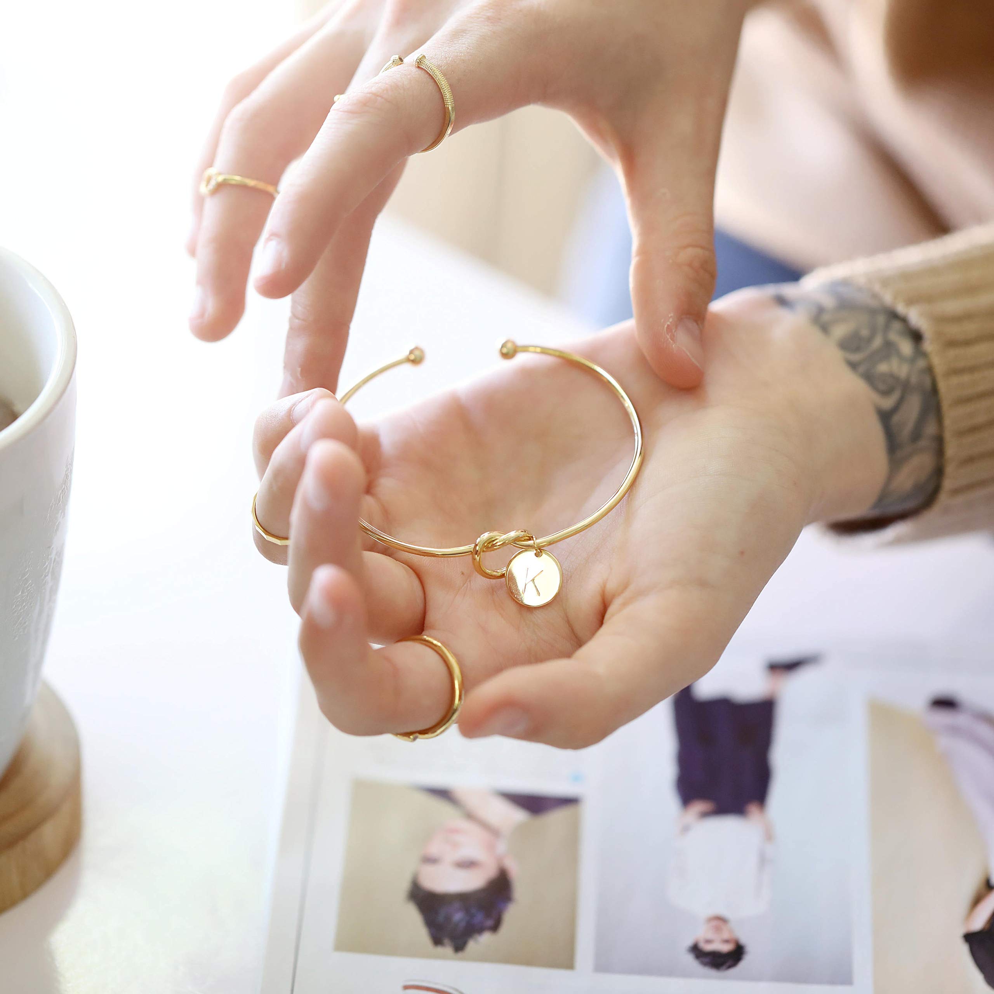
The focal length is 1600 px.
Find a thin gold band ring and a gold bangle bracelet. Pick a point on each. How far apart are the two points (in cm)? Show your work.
Thin gold band ring: at (441, 89), depth ≈ 30.3 cm
Gold bangle bracelet: at (522, 540), depth ≈ 31.9 cm
Offset in the image plane ≈ 8.7 cm
Depth offset = 31.9 - 30.3 = 1.6 cm
Total distance = √(offset in the image plane² + depth offset²) = √(8.7² + 1.6²) = 8.8 cm
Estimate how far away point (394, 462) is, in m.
0.322
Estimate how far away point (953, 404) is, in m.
0.362
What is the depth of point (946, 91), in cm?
41.7
